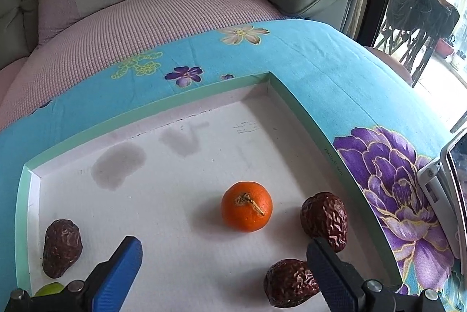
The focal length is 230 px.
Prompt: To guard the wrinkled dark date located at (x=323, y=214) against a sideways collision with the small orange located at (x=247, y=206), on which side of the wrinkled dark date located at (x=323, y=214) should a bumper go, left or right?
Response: Left.

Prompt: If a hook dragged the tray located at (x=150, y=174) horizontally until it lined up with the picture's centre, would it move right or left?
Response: Right.

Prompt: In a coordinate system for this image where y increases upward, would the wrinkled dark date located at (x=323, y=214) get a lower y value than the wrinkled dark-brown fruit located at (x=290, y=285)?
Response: No.

